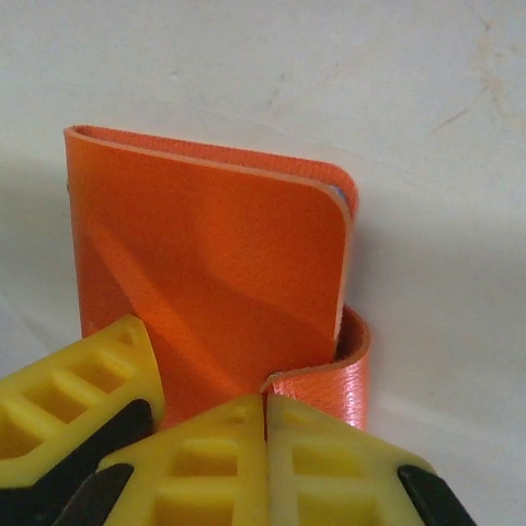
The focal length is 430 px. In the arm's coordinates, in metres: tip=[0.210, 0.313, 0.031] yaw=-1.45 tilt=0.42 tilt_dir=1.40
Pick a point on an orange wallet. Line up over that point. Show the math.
Orange wallet: pixel (219, 243)
Spot straight below the gripper: (294, 371)
Gap right in the image ≈ -0.013 m
Gap up in the image ≈ 0.037 m
Image right, in the arm's axes = (cos(yaw), sin(yaw)) = (cos(-1.45), sin(-1.45)) = (0.121, -0.993)
Image up, in the arm's axes = (-sin(yaw), cos(yaw)) = (0.993, 0.121)
Move = gap right * image right + gap up * image up = -0.013 * (0.121, -0.993) + 0.037 * (0.993, 0.121) = (0.035, 0.017) m
Target = tip + move = (0.210, 0.313) + (0.035, 0.017) = (0.245, 0.330) m
Distance to move = sqrt(0.035^2 + 0.017^2) = 0.039 m
Already lined up (within 0.02 m)? 0.039 >= 0.02, so no
